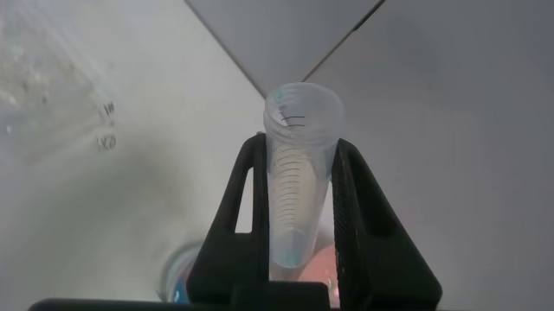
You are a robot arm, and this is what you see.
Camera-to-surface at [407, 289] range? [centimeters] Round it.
6
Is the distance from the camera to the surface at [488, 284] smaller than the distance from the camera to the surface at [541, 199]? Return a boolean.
false
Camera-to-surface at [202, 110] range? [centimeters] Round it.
35
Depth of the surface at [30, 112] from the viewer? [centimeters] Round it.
27
